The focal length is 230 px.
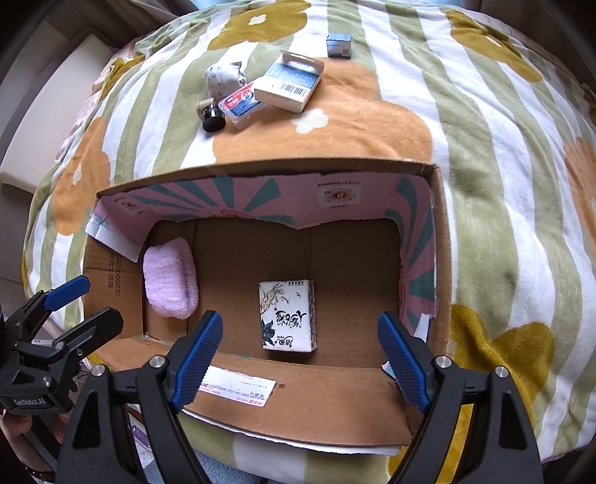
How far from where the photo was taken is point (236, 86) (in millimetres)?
267

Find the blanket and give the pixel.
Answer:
[503, 223]

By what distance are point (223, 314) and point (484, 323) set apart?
0.257m

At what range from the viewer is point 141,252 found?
0.797 feet

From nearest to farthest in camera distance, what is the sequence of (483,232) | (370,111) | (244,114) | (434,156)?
(483,232)
(434,156)
(370,111)
(244,114)

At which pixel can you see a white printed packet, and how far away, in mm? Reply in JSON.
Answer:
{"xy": [288, 315], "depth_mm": 190}

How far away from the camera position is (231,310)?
0.221 m

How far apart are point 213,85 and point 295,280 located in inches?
12.43

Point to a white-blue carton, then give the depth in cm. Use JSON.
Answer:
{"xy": [291, 82], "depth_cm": 22.8}

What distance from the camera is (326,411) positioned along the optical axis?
0.404ft

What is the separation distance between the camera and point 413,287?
0.477 feet

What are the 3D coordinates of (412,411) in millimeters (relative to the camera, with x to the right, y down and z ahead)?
(69, 96, 102)

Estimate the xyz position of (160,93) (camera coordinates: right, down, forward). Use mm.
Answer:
(-270, -315, 305)

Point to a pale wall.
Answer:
[41, 112]

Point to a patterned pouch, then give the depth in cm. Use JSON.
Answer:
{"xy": [222, 77], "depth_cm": 25.6}

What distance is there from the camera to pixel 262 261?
0.222 metres

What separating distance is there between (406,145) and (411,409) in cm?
23.5

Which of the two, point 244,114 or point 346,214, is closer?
point 346,214

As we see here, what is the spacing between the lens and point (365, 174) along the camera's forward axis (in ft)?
0.419

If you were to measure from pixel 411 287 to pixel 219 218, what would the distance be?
198 mm

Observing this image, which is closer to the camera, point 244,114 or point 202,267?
point 202,267

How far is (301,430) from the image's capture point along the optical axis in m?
0.107

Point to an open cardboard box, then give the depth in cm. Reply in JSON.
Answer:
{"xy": [298, 402], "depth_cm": 13.4}
